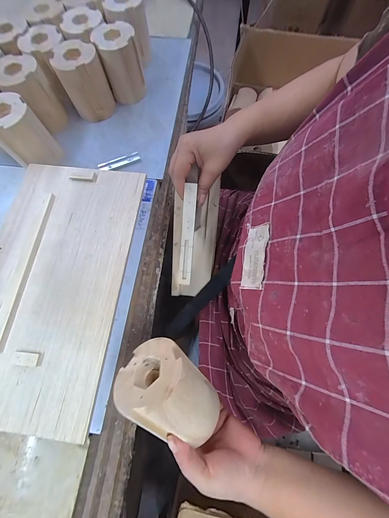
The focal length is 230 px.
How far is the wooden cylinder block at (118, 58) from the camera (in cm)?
44.5
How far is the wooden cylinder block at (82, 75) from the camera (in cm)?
43.7
